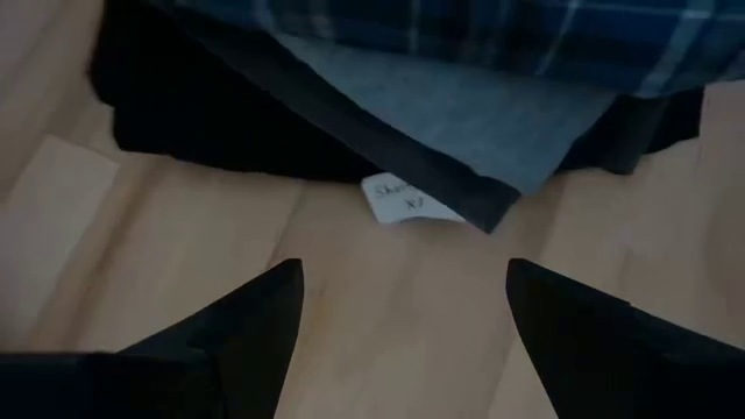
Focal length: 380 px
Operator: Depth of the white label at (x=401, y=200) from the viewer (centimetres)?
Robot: 20.7 cm.
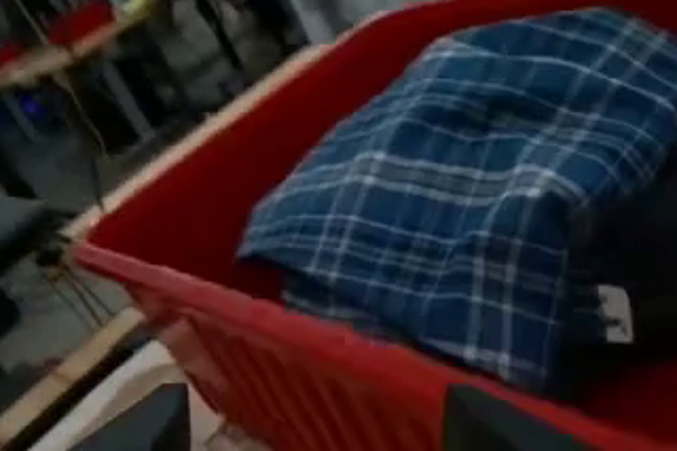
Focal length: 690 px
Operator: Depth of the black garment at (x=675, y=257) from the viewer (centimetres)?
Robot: 43.0 cm.
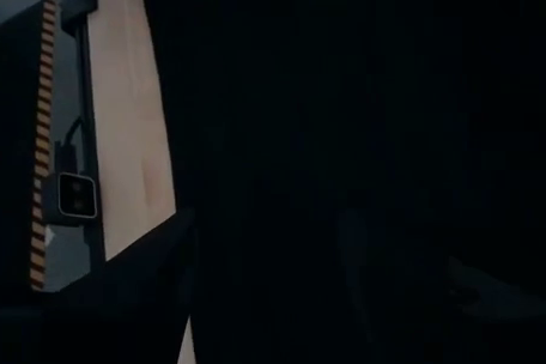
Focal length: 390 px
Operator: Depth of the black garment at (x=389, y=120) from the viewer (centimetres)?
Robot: 30.1 cm.
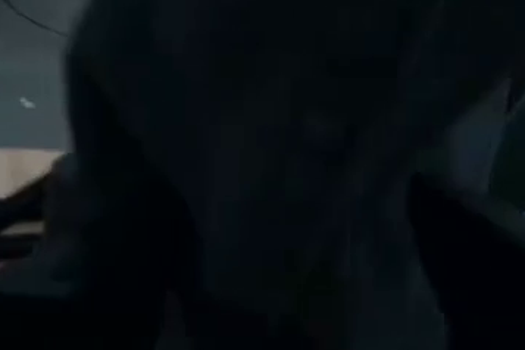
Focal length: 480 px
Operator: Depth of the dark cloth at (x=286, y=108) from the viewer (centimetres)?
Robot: 8.9 cm.
